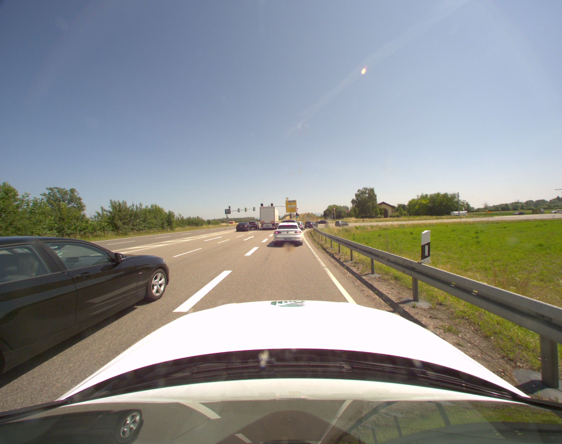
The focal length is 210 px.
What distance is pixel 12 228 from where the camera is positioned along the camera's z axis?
1619 centimetres

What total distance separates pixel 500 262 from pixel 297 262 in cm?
1611

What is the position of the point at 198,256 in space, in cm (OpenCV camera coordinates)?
(-386, 159, 937)

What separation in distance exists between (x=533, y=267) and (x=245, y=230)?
29413 mm

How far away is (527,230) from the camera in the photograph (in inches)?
1262

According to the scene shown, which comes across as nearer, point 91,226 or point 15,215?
point 15,215

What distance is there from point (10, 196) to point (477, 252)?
39459 mm

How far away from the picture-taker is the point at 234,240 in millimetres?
17199

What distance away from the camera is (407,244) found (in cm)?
2462

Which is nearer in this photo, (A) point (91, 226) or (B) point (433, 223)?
(A) point (91, 226)

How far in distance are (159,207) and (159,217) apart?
8.08 ft

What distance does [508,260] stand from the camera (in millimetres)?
15047

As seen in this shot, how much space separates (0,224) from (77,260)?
22.4m

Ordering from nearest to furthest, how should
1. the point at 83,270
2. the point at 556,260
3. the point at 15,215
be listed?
1. the point at 83,270
2. the point at 556,260
3. the point at 15,215

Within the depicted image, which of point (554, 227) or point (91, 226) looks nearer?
point (91, 226)

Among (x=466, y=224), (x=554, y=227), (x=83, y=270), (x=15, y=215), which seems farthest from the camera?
(x=466, y=224)

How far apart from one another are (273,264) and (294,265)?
2.49ft

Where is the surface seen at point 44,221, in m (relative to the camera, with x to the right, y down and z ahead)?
(-22.68, 0.09, 19.82)

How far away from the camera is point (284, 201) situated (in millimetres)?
52290

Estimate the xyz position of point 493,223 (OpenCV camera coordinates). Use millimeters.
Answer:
(51549, 658, 52055)

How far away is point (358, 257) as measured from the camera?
7.86 metres

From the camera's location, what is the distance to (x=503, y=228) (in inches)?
1463

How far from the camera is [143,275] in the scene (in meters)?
3.87
